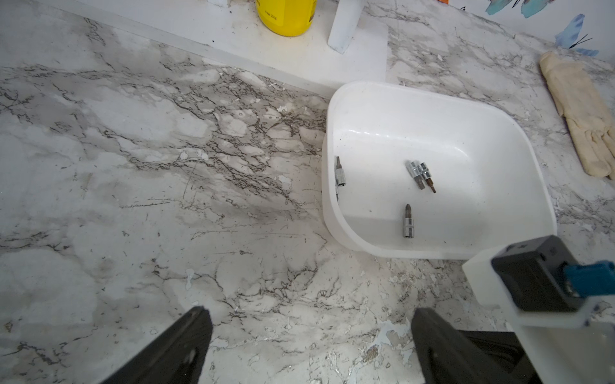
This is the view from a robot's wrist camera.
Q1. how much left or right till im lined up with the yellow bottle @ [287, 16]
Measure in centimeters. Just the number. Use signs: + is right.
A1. -2.6

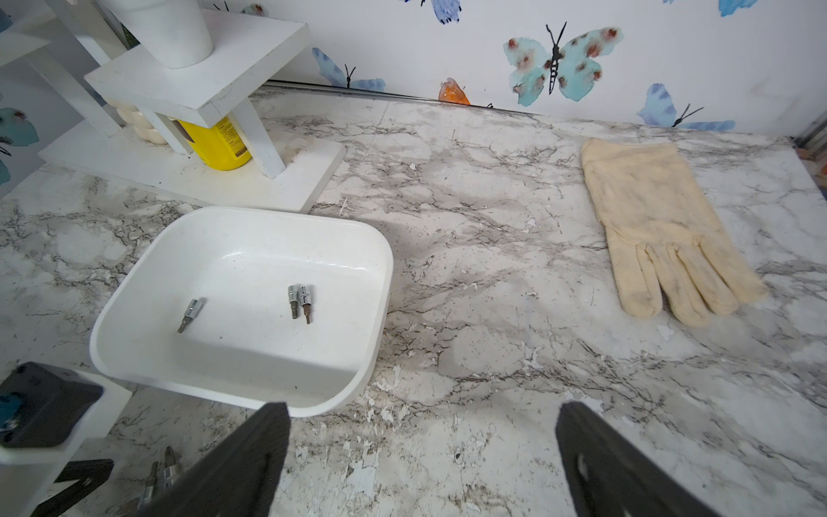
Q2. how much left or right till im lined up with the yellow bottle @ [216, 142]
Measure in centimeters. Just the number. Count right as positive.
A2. -25.2

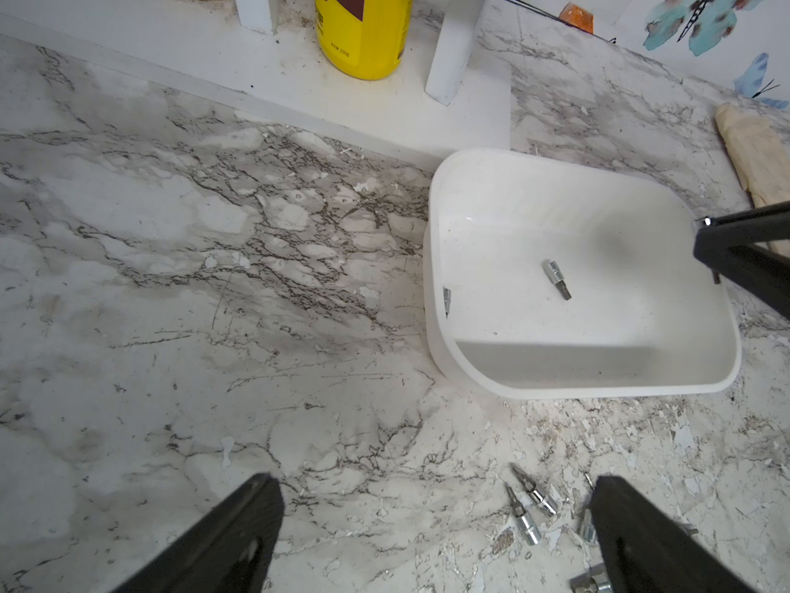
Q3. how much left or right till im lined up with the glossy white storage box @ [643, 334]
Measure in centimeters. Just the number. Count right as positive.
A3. 19.3

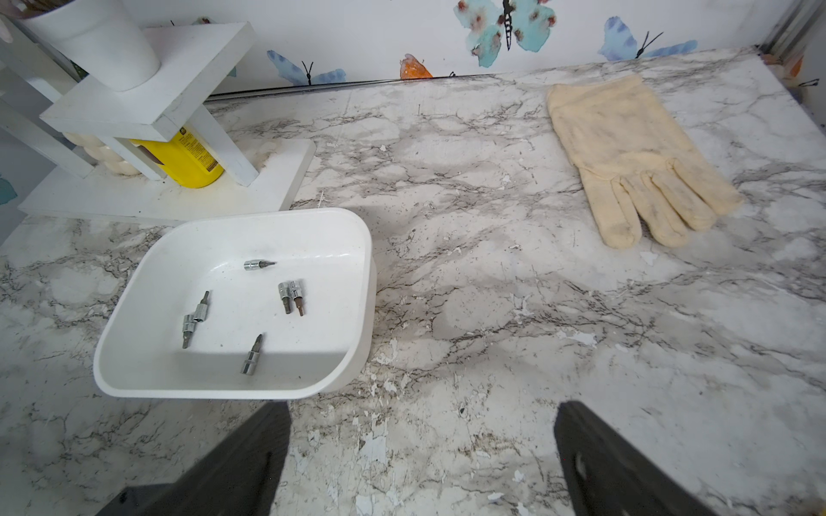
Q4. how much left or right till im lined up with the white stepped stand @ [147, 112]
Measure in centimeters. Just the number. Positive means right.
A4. -22.3

